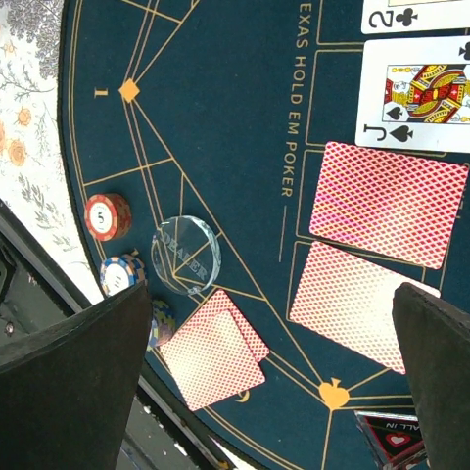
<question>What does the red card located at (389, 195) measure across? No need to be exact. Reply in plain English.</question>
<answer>Around 87 millimeters, I'd say.</answer>
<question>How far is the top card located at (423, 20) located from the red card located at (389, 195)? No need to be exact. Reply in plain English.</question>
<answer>~101 millimeters</answer>
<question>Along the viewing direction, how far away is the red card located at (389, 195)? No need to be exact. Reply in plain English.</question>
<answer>Maybe 263 millimeters.</answer>
